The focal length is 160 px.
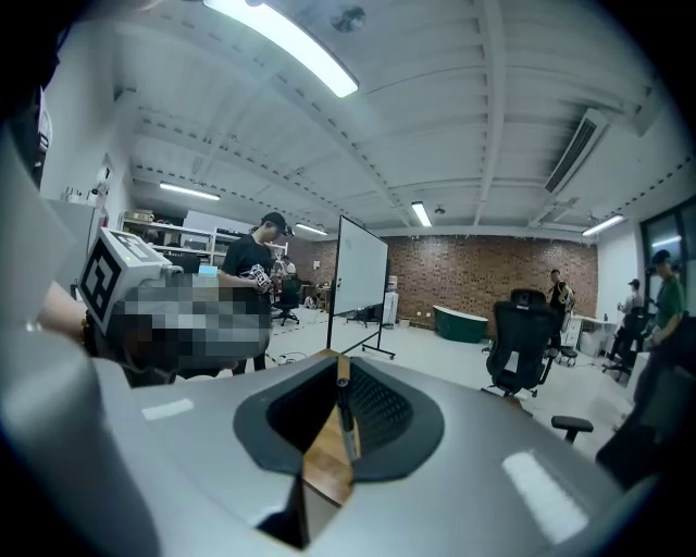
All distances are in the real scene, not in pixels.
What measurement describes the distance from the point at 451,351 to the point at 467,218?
3.25 meters

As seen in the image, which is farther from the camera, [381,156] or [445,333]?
[445,333]

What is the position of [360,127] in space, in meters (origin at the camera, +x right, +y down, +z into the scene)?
(0.154, -1.779, 1.574)

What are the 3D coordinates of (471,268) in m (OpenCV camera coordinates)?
(3.058, -0.188, 3.497)

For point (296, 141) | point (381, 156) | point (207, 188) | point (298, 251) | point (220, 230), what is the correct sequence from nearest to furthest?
point (296, 141) → point (381, 156) → point (207, 188) → point (220, 230) → point (298, 251)

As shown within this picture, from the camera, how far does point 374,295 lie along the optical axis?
7.063 feet

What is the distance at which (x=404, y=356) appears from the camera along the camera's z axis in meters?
2.44

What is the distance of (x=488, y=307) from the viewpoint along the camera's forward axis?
3.19 meters

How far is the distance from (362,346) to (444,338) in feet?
6.70

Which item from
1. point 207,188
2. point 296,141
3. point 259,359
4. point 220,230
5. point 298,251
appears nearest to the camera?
point 259,359

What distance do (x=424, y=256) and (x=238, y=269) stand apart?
4203 millimetres

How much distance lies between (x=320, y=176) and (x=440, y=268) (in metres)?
3.53

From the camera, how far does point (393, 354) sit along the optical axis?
2337mm

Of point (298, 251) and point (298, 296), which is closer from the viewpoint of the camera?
point (298, 296)

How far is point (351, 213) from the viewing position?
14.258 feet

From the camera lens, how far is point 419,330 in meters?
3.85

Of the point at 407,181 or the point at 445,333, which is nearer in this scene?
the point at 407,181

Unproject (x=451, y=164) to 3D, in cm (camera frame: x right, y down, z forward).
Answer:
(156.3, -166.7, 194.2)

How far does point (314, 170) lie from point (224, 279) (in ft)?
7.80

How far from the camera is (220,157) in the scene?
1745mm

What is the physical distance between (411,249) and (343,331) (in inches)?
111.13

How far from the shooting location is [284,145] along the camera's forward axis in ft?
6.15

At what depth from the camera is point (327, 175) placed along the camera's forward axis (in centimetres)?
266.9
